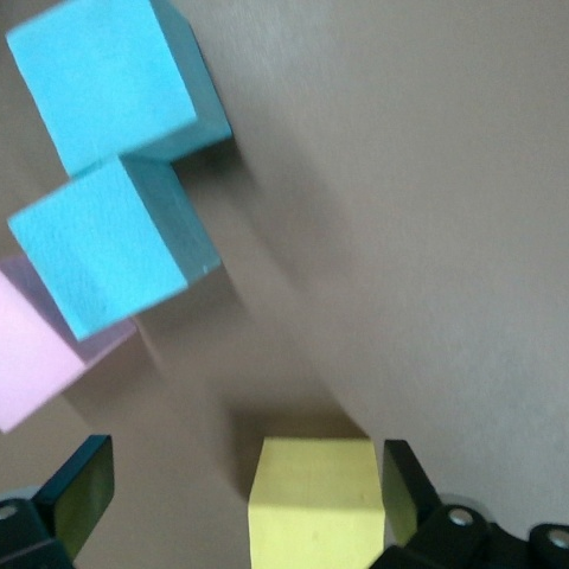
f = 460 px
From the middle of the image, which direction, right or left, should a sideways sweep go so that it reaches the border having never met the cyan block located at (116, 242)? Right.
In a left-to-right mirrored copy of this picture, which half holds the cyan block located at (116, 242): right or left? Right.
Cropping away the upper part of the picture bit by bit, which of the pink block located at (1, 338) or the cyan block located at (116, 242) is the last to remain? The pink block.
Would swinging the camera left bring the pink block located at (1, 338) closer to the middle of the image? Yes.
